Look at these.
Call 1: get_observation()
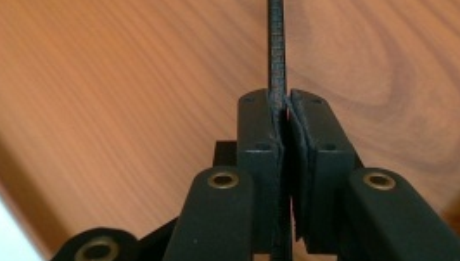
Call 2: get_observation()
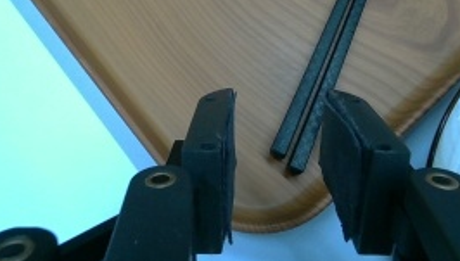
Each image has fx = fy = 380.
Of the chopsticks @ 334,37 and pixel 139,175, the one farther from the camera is the chopsticks @ 334,37.
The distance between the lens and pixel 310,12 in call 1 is 149 millimeters.
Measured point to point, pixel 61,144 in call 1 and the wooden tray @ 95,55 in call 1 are 36 millimeters apart.
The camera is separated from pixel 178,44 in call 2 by 160 millimeters.
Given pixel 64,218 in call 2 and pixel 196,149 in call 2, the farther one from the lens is pixel 64,218 in call 2.
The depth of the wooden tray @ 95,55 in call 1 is 148 millimeters.
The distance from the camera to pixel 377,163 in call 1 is 135 millimeters.
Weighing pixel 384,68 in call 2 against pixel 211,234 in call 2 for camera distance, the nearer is pixel 211,234 in call 2.
